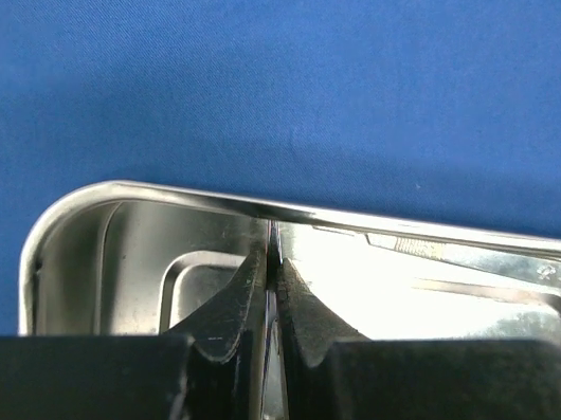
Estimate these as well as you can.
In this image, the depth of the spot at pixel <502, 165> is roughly 16.0 cm.
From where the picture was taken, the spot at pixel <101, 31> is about 14.3 cm away.
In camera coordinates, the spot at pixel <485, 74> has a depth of 15.3 cm.
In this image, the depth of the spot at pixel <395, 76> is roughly 15.1 cm.
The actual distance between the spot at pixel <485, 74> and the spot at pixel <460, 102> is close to 1.3 cm.
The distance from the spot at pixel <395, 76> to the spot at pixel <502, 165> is 5.5 cm.
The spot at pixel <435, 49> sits 15.0 cm from the camera.
